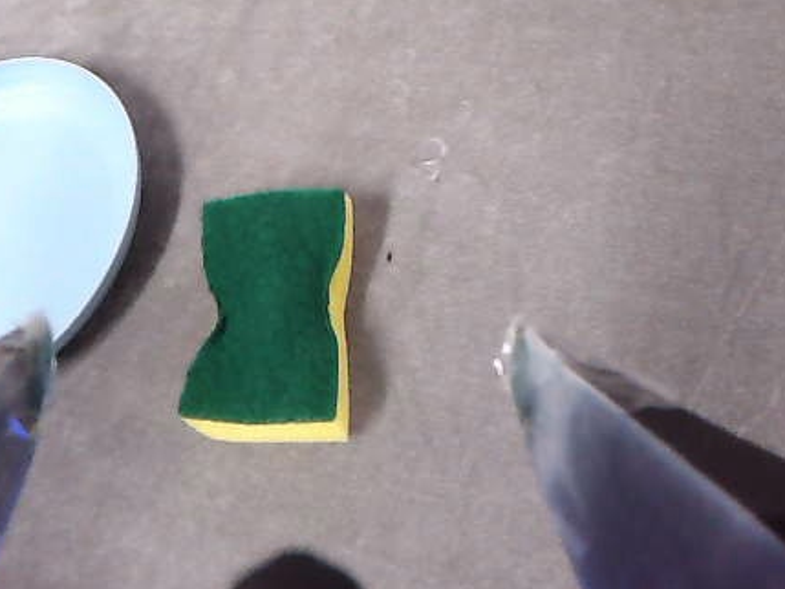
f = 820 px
<question>Looking through the gripper camera, what's the vertical distance between the gripper's aim line and the sponge? (Unit: centimetres) Number only. Positive means down.</question>
<answer>11.3</answer>
<question>How far off is the sponge from whoever took this picture? (Unit: centimetres) Number only.</question>
<answer>32.2</answer>
<question>The sponge, left or right of the fingertips, and how much? (Unit: centimetres) Number only. Count left as positive.</question>
<answer>0.4</answer>
